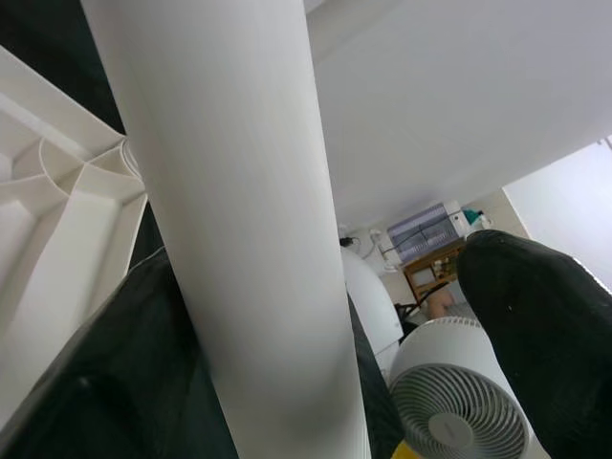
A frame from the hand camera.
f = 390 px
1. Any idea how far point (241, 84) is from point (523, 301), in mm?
Approx. 62 mm.
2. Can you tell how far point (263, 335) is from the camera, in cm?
Approx. 7.0 cm.
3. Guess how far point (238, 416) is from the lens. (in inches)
Approx. 3.1 in.
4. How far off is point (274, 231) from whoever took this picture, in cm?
Approx. 6.4 cm.
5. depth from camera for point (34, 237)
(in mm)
Approx. 259 mm.
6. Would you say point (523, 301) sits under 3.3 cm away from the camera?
No.
